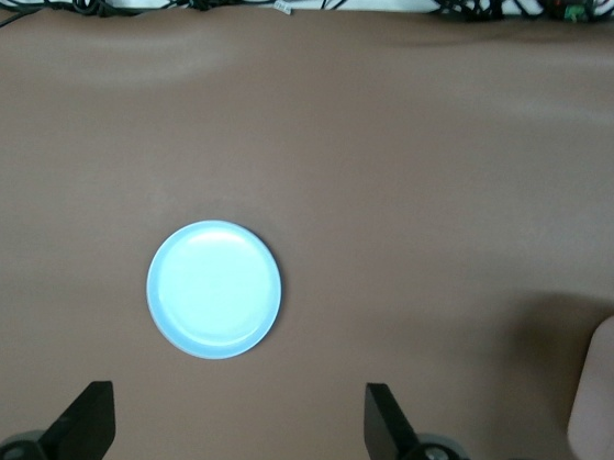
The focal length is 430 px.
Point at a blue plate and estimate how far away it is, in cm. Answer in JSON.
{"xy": [215, 289], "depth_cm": 58.2}
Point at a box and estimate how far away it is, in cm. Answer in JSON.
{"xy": [599, 412], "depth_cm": 45.2}
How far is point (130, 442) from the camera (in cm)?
61.6
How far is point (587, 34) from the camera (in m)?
0.504
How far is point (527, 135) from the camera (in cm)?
51.7
